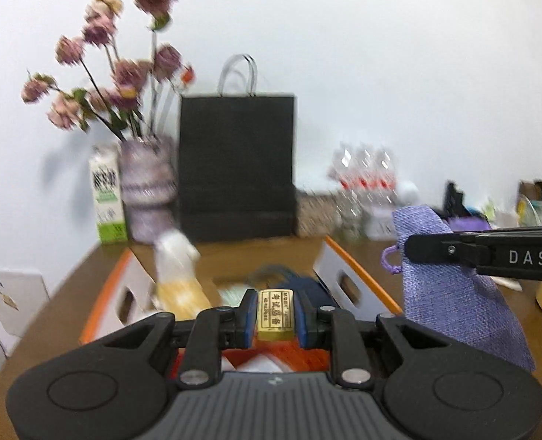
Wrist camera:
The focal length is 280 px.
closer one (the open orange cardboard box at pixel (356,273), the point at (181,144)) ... the open orange cardboard box at pixel (356,273)
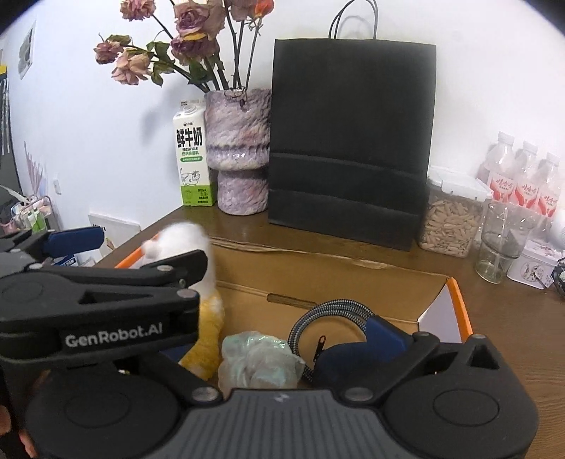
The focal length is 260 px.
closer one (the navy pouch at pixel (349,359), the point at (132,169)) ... the navy pouch at pixel (349,359)
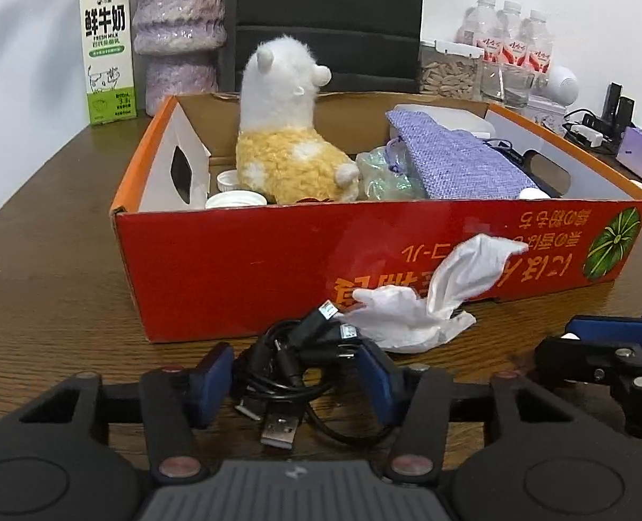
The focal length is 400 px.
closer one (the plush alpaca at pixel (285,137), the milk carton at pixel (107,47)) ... the plush alpaca
